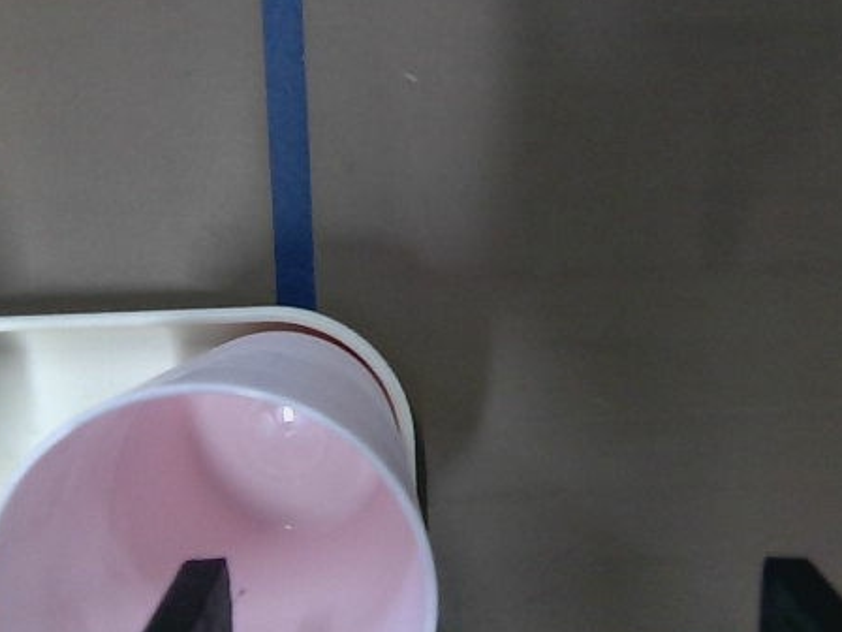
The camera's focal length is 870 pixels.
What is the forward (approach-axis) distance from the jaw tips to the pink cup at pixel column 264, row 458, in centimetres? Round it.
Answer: 7 cm
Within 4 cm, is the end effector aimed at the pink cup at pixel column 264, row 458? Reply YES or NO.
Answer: NO
